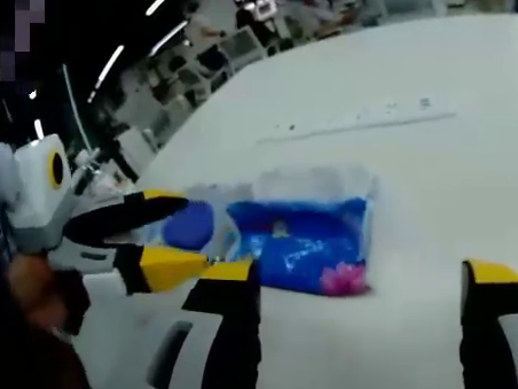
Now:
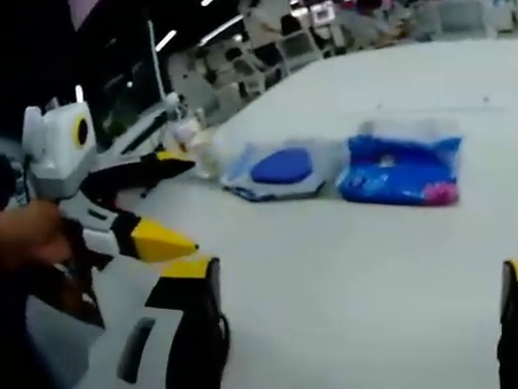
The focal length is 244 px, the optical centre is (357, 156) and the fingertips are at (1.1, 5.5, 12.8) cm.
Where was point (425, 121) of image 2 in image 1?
[326, 170]
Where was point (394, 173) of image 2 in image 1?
[291, 248]
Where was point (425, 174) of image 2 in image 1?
[328, 249]
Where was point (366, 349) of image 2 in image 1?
out of view
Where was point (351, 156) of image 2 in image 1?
[237, 224]
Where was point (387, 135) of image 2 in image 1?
[273, 199]
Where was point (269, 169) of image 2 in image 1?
[177, 230]
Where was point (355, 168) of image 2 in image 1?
[247, 237]
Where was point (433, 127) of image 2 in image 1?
[335, 180]
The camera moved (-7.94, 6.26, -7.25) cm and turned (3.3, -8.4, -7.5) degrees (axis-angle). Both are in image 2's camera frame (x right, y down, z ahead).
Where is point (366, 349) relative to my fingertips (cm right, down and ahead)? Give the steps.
In image 1: out of view, so can't triangulate
Depth ≈ 13.4 cm
Right of the camera ≈ 0.6 cm
Down from the camera ≈ 13.8 cm
Offset = (right, down, depth) − fingertips = (0.6, 13.8, 13.4) − (1.1, 5.5, 12.8) = (-0.5, 8.3, 0.6) cm
Is that point where the fingertips would close? no
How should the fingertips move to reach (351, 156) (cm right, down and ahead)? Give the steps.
In image 1: (237, 224)
Lens distortion: too large to triangulate
Depth ≈ 28.4 cm
Right of the camera = (x − centre x) × depth ÷ focal length = (351 − 357) × 28.4 ÷ 244 = -0.7 cm
Down from the camera = (y − centre y) × depth ÷ focal length = (156 − 156) × 28.4 ÷ 244 = 0.0 cm
Offset = (right, down, depth) − fingertips = (-0.7, 0.0, 28.4) − (1.1, 5.5, 12.8) = (-1.8, -5.5, 15.6) cm
Is that point where the fingertips would close? no
